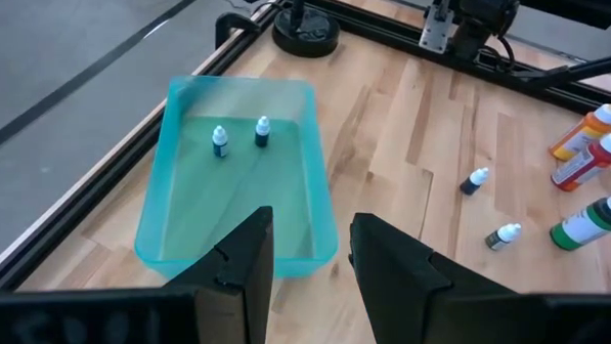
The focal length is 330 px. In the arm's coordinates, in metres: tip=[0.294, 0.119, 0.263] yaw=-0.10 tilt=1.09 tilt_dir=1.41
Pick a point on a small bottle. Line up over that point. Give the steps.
Small bottle: at (507, 233)
Where the gripper would land: below the picture
Offset right in the picture ≈ 0.270 m
Offset up in the picture ≈ 0.140 m
Picture right, in the arm's axes = (cos(yaw), sin(yaw)) = (cos(-0.10), sin(-0.10)) = (0.995, -0.100)
Picture up, in the arm's axes = (-sin(yaw), cos(yaw)) = (0.100, 0.995)
Move = offset right × picture right + offset up × picture up = 0.270 × (0.995, -0.100) + 0.140 × (0.100, 0.995) = (0.283, 0.112) m
Target = tip + move = (0.294, 0.119) + (0.283, 0.112) = (0.577, 0.231) m
Distance to move = √(0.283² + 0.112²) = 0.304 m
Already lined up (within 0.02 m)? 0.304 ≥ 0.02, so no
